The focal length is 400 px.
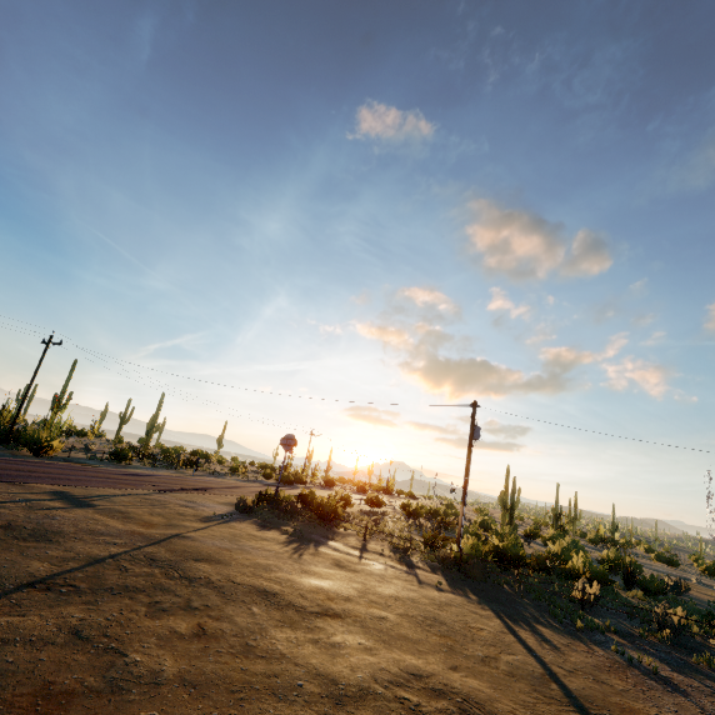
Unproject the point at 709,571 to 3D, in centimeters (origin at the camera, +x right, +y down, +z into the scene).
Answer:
(4713, 2921, 5380)

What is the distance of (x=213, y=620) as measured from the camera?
7617mm

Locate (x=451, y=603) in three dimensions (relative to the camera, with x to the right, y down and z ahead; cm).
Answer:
(299, 795, 1258)

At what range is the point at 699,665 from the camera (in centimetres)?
1197

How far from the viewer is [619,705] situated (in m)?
7.92

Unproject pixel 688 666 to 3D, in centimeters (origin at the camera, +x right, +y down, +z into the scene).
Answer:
(963, 912, 1158)

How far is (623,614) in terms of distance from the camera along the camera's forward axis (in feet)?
55.5

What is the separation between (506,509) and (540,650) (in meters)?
43.8

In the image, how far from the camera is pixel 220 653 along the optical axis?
21.4 feet

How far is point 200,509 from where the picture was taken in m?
19.1

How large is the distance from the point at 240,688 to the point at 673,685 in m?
10.8

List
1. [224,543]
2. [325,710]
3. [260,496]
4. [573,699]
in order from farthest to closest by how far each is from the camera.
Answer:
[260,496]
[224,543]
[573,699]
[325,710]

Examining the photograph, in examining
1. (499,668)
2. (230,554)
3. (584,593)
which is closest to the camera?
(499,668)

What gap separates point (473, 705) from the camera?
21.6 feet

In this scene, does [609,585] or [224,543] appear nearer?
[224,543]

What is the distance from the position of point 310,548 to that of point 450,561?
6.86 metres

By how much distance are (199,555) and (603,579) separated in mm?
20044

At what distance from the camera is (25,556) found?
8.62 metres

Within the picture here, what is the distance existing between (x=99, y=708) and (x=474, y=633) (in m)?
8.83

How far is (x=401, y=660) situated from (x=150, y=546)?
305 inches

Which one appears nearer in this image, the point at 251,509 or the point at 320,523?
the point at 251,509

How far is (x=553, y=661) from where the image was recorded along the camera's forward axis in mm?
9408
